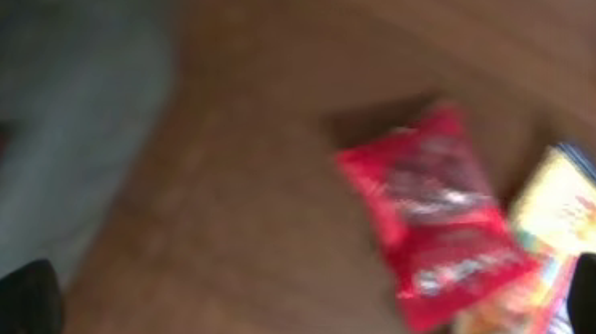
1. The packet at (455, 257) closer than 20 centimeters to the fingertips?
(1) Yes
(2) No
(2) No
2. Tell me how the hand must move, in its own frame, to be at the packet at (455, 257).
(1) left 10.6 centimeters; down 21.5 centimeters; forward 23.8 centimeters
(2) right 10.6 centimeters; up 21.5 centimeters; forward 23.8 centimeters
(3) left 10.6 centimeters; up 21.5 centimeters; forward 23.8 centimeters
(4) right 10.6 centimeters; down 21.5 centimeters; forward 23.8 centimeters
(4) right 10.6 centimeters; down 21.5 centimeters; forward 23.8 centimeters
